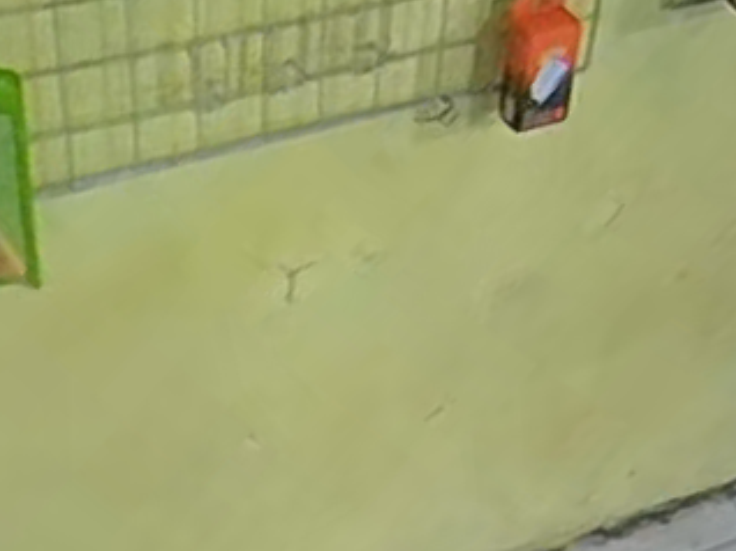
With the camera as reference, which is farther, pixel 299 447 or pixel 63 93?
pixel 299 447

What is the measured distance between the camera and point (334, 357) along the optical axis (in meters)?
1.54

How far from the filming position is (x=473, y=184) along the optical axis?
141.2cm

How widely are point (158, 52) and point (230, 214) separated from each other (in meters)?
0.22

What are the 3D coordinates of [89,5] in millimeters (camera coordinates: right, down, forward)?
(-217, -210, 1078)

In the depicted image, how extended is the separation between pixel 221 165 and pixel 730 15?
50.5 centimetres

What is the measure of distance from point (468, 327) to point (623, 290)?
0.692 ft

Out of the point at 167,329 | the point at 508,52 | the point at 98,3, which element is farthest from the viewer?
the point at 167,329

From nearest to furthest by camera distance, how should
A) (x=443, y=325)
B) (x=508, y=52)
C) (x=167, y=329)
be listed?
(x=508, y=52)
(x=167, y=329)
(x=443, y=325)

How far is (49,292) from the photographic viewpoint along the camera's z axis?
4.302 ft

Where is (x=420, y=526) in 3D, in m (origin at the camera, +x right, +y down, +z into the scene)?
(0.068, 0.329, 1.824)

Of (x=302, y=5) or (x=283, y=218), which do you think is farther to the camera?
(x=283, y=218)

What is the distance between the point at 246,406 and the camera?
1540 millimetres

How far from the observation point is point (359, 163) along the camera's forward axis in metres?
1.32

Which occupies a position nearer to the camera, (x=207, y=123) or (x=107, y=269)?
(x=207, y=123)

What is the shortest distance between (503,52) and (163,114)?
319 millimetres

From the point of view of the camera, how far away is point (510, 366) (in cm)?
172.1

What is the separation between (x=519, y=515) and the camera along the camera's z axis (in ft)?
6.22

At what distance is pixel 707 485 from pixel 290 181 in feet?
3.20

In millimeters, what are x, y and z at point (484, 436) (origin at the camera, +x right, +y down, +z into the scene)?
(149, 206, 1786)

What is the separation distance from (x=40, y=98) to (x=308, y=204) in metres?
0.32

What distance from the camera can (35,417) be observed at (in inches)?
55.38

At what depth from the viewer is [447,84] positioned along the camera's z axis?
1.28 m
